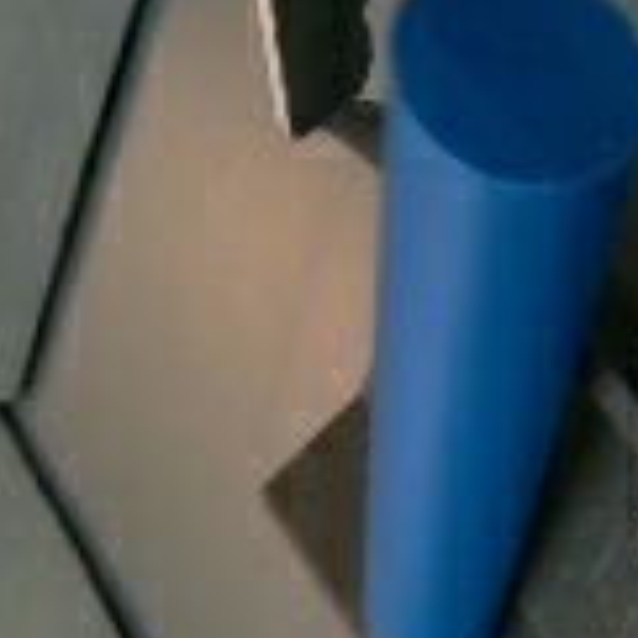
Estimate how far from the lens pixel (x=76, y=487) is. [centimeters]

Roughly 39.6 centimeters from the viewpoint.

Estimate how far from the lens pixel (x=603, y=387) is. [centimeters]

Roughly 16.7 centimeters from the viewpoint.

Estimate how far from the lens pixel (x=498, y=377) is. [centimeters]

Roughly 13.6 centimeters from the viewpoint.

